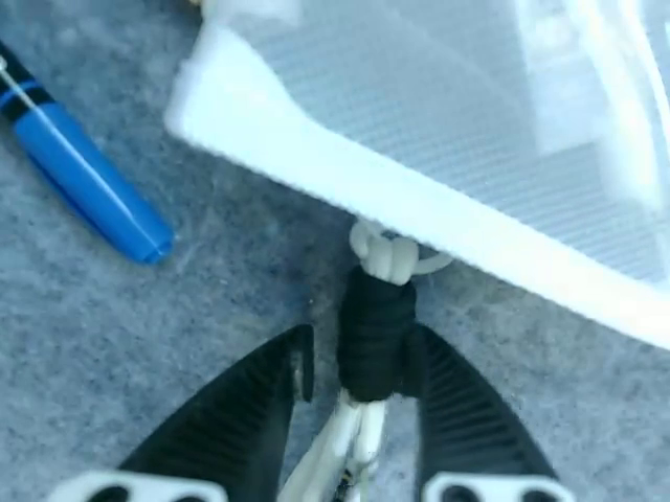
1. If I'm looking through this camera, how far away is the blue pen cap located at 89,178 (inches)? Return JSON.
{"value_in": 4.1}
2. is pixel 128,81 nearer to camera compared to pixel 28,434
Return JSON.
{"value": true}
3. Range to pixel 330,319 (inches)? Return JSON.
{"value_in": 4.9}
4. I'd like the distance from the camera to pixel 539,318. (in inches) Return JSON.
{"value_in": 4.9}
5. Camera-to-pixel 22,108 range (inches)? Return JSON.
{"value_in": 4.0}
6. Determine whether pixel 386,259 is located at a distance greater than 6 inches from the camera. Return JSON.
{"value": false}
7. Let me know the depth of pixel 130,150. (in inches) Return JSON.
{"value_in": 4.4}
